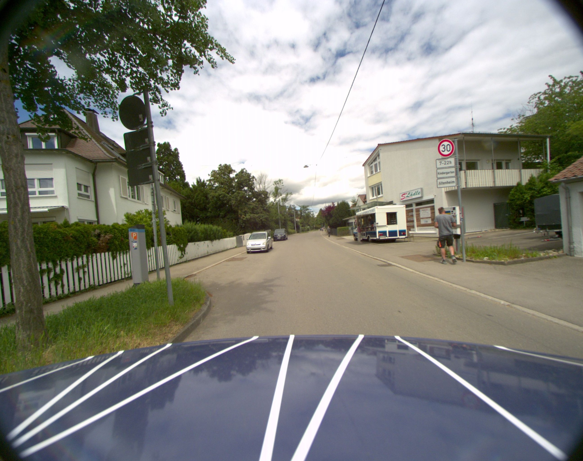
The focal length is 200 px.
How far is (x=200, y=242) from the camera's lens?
537 inches

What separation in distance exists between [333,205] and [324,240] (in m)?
14.2

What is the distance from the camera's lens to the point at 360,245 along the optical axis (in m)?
17.3

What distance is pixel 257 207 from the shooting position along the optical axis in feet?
93.5

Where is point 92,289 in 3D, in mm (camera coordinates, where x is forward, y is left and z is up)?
(6330, 6196, -1738)

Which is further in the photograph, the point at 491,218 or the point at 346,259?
the point at 491,218

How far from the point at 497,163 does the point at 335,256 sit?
60.3ft

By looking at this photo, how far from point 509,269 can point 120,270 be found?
12.7 metres

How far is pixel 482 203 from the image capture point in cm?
1624

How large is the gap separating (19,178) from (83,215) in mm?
2947

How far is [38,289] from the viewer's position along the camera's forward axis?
506 cm

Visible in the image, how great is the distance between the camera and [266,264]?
1040 centimetres

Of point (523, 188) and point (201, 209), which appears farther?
point (201, 209)

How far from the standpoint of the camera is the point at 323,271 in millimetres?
8281

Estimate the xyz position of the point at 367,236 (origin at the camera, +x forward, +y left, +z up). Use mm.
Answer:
(17736, -6450, -293)

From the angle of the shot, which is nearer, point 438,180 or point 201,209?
point 438,180

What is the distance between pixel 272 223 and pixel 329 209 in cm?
1366

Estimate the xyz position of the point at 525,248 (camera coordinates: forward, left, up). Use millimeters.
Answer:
(9042, -10266, -674)

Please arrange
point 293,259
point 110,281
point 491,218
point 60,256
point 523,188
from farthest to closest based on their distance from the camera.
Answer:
point 491,218, point 523,188, point 293,259, point 110,281, point 60,256

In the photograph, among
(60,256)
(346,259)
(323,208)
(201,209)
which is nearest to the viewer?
(60,256)

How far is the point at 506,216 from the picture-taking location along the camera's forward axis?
51.7 feet

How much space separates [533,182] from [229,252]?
2213cm

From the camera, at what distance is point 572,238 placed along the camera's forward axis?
647 cm
